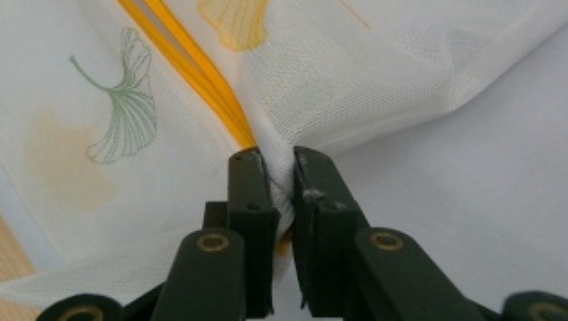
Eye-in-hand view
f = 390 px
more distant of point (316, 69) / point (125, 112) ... point (125, 112)
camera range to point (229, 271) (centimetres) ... 6.3
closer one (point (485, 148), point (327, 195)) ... point (327, 195)
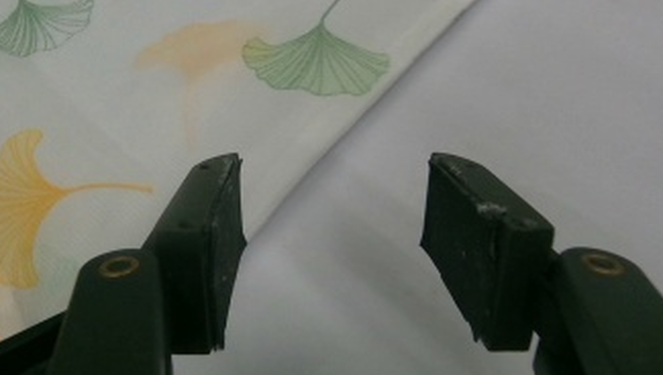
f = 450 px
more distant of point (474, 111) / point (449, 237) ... point (474, 111)
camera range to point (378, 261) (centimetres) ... 13.8
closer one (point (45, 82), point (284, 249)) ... point (284, 249)
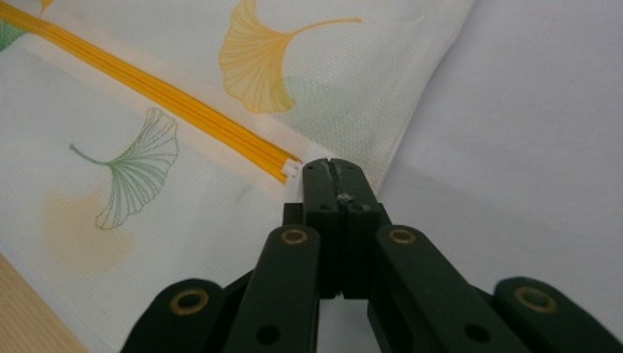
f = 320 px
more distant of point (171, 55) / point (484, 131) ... point (171, 55)
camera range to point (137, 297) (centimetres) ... 12.0
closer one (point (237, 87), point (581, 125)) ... point (581, 125)
